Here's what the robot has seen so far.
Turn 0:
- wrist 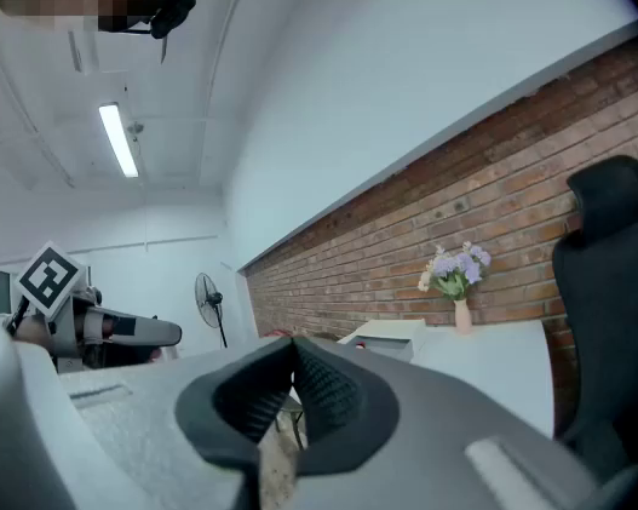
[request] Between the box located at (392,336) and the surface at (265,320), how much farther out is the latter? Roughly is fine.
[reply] 1.8m.
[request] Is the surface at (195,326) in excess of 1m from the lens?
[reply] Yes.
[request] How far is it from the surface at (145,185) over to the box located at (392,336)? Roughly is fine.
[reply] 4.1m.
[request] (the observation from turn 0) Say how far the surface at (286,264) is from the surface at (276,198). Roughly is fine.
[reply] 0.6m.
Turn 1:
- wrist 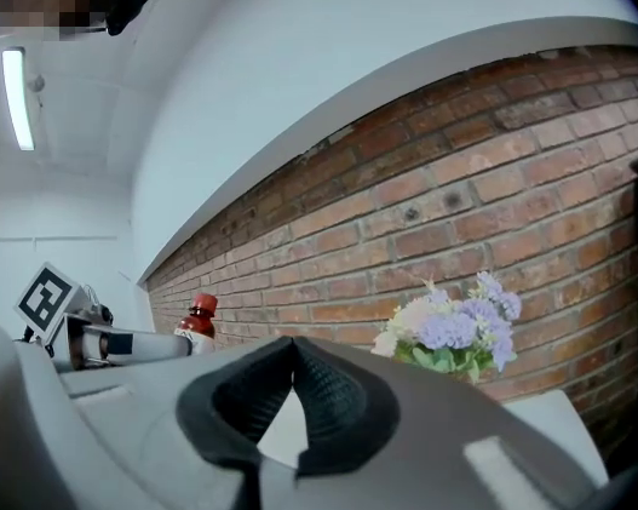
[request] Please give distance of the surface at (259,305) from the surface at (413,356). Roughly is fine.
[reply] 0.5m.
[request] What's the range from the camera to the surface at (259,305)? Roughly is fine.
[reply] 0.6m.
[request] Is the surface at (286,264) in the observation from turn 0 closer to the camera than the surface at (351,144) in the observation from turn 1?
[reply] No.
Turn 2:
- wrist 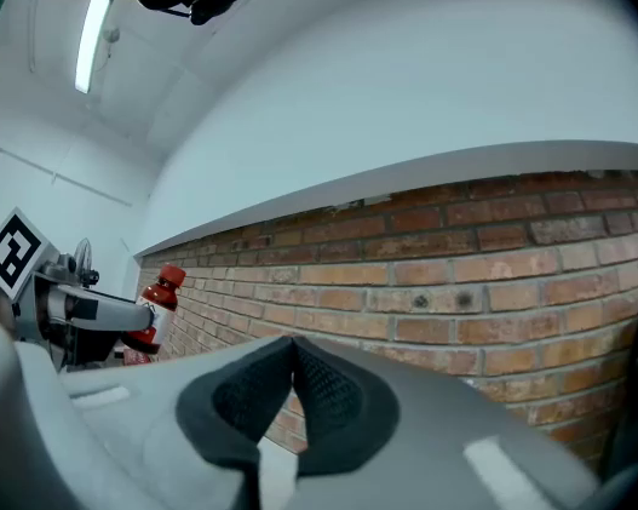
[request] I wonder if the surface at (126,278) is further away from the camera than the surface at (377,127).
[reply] Yes.
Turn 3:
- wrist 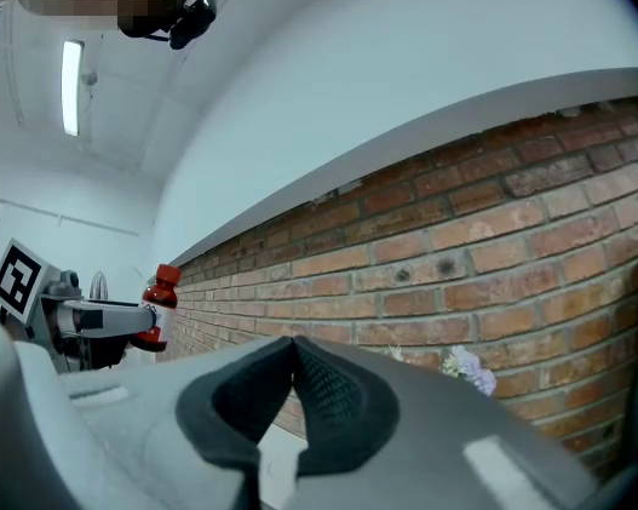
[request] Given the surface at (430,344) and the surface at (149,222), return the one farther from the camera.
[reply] The surface at (149,222).
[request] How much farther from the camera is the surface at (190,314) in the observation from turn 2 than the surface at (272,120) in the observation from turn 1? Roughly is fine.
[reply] 0.4m.
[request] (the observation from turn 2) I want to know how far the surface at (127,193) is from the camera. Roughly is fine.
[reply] 1.7m.
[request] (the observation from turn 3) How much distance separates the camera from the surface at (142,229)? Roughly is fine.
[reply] 2.0m.
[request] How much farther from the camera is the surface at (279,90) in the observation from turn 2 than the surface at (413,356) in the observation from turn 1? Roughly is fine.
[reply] 0.3m.
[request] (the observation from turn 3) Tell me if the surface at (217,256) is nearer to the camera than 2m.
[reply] Yes.
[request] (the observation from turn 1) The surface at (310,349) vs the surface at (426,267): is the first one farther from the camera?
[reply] No.
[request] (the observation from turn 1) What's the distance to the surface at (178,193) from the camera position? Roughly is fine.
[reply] 0.6m.
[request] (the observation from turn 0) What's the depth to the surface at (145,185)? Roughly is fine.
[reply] 2.3m.
